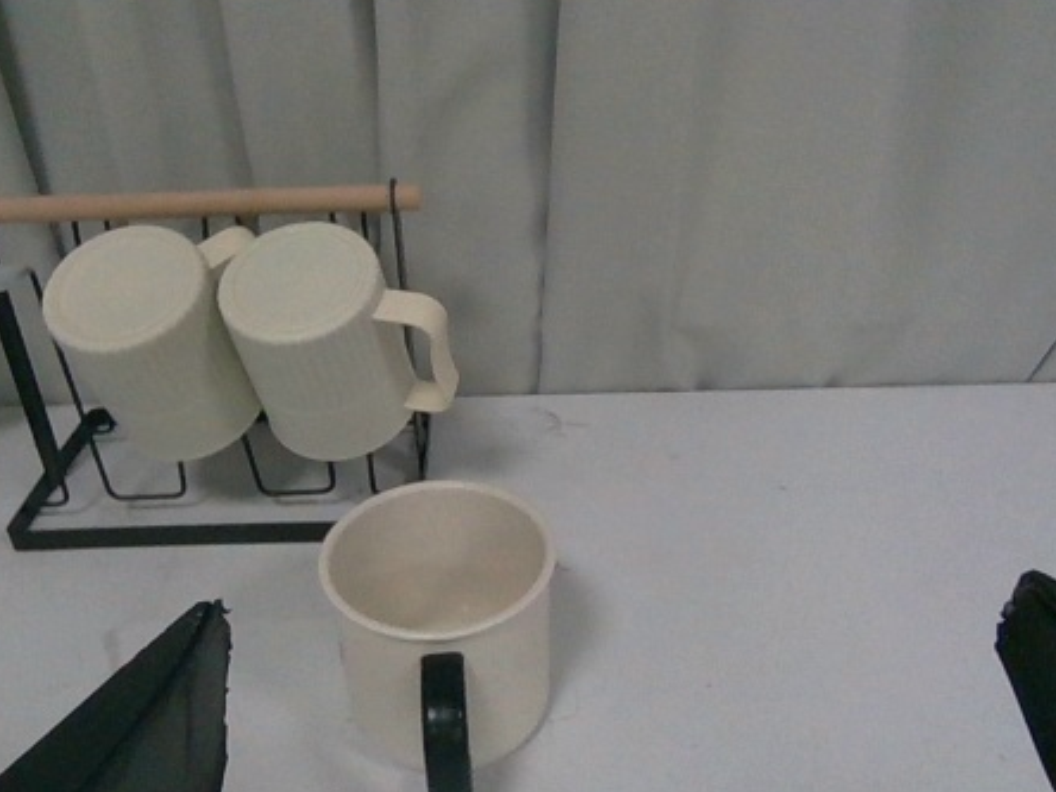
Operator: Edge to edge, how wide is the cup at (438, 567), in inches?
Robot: 3.2 inches
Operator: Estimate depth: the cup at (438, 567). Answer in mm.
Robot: 442 millimetres
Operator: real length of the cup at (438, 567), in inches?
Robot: 4.7 inches
